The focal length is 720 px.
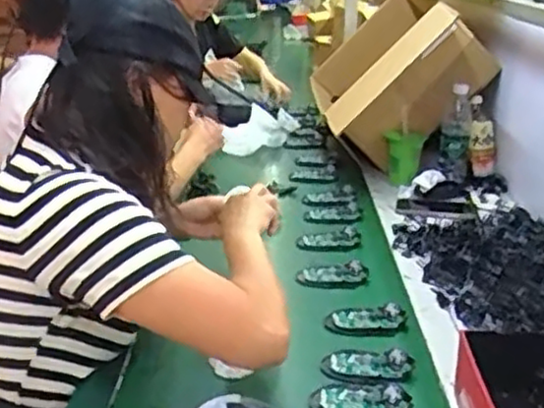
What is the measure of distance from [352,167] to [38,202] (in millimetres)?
955

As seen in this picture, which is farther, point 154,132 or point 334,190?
point 334,190

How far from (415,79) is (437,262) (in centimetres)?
59.0

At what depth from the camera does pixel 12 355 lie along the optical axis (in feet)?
2.852

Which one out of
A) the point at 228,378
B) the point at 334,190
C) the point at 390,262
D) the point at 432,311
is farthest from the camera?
the point at 334,190

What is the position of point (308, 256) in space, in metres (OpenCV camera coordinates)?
(0.063, 0.091, 1.262)

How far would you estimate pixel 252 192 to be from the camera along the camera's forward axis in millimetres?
1063

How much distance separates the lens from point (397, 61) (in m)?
1.601

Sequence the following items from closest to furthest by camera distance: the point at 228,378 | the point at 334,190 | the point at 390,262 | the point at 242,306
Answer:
the point at 242,306
the point at 228,378
the point at 390,262
the point at 334,190

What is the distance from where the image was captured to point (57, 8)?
4.808 ft

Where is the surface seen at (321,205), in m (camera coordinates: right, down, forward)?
(0.100, 0.004, 1.478)

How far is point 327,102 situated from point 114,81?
1036 mm

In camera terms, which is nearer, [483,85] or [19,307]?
[19,307]

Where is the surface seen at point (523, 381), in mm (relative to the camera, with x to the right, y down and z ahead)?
(292, 207, 846)

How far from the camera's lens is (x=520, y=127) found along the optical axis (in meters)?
1.456

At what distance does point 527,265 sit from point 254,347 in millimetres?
523

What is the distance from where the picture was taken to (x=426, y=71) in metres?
1.630

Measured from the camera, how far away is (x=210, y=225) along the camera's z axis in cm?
113.0

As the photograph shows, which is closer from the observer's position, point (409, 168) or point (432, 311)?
point (432, 311)

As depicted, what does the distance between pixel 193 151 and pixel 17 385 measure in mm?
678

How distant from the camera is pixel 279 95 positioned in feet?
7.487

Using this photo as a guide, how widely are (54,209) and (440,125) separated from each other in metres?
1.009

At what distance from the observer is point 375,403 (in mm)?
850
